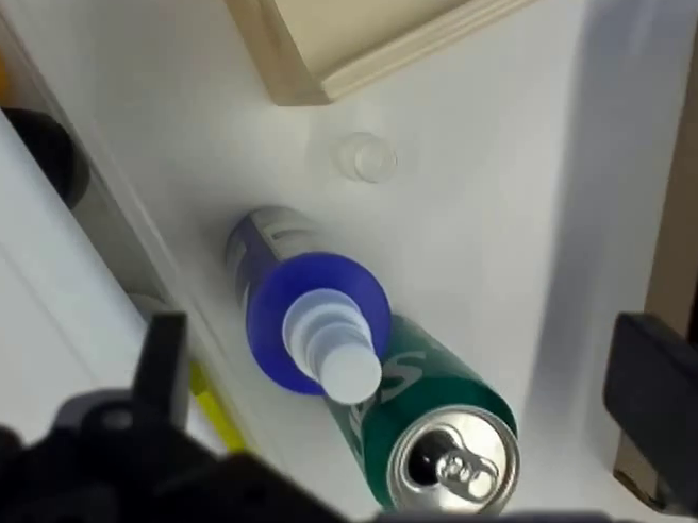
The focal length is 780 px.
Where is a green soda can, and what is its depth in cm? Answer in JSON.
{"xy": [430, 433], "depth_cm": 30.4}
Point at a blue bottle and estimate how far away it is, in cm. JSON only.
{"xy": [312, 297], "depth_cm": 25.1}
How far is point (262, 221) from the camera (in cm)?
36.4
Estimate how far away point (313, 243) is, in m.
0.288
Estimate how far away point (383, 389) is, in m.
0.318
